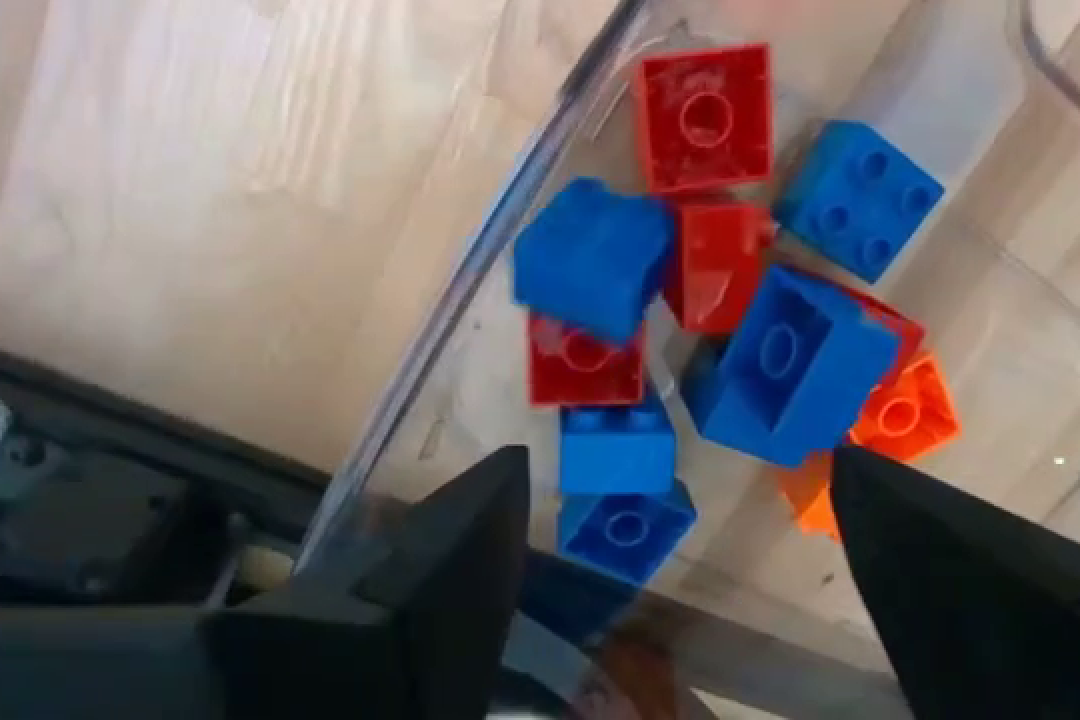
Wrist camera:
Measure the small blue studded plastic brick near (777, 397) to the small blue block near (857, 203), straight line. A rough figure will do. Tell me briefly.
Estimated: 2 inches.
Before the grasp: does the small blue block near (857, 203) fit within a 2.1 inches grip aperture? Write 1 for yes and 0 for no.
1
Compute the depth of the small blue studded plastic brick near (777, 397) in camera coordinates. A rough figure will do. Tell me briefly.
6 inches, roughly.
